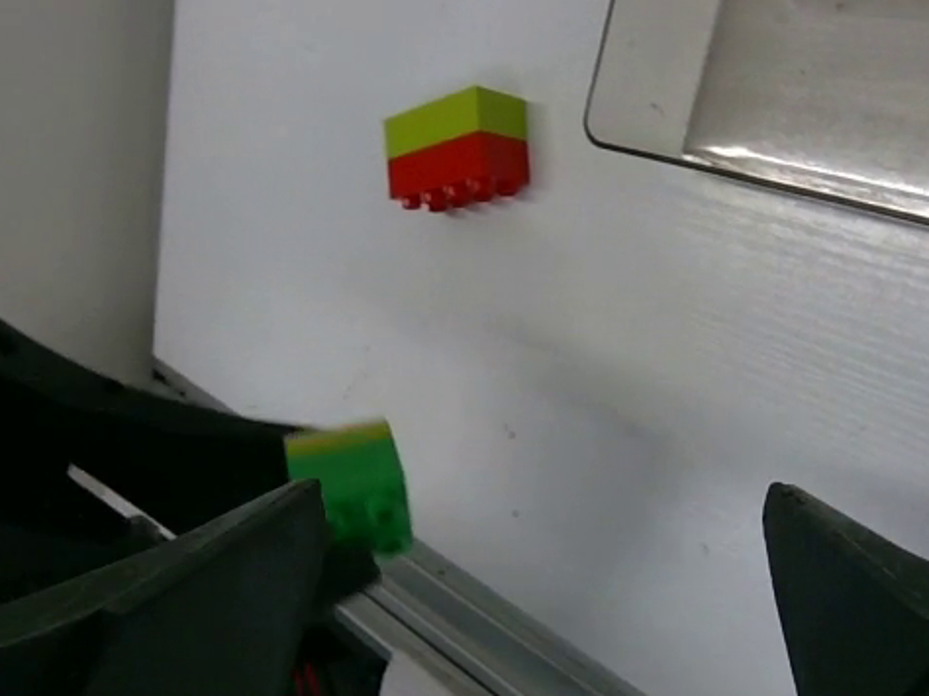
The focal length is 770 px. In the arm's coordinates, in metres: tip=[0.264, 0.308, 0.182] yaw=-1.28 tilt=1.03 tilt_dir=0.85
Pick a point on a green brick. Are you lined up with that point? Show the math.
Green brick: at (479, 108)
Spot straight below the gripper: (859, 438)
Error right in the image: about -0.150 m
Error up in the image: about 0.134 m
Image right, in the arm's axes = (cos(yaw), sin(yaw)) = (cos(-1.28), sin(-1.28)) = (0.287, -0.958)
Image up, in the arm's axes = (-sin(yaw), cos(yaw)) = (0.958, 0.287)
Move = error right * image right + error up * image up = -0.150 * (0.287, -0.958) + 0.134 * (0.958, 0.287) = (0.085, 0.182) m
New position = tip + move = (0.264, 0.308) + (0.085, 0.182) = (0.349, 0.490) m
Distance to move = sqrt(0.085^2 + 0.182^2) = 0.201 m
Lined up (within 0.02 m)? 0.201 >= 0.02, so no
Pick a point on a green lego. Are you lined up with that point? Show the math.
Green lego: at (355, 465)
Spot straight below the gripper: (859, 438)
Error right in the image: about -0.093 m
Error up in the image: about -0.004 m
Image right, in the arm's axes = (cos(yaw), sin(yaw)) = (cos(-1.28), sin(-1.28)) = (0.287, -0.958)
Image up, in the arm's axes = (-sin(yaw), cos(yaw)) = (0.958, 0.287)
Move = error right * image right + error up * image up = -0.093 * (0.287, -0.958) + (-0.004) * (0.958, 0.287) = (-0.031, 0.088) m
New position = tip + move = (0.264, 0.308) + (-0.031, 0.088) = (0.233, 0.396) m
Distance to move = sqrt((-0.031)^2 + 0.088^2) = 0.093 m
Lined up (within 0.02 m)? 0.093 >= 0.02, so no
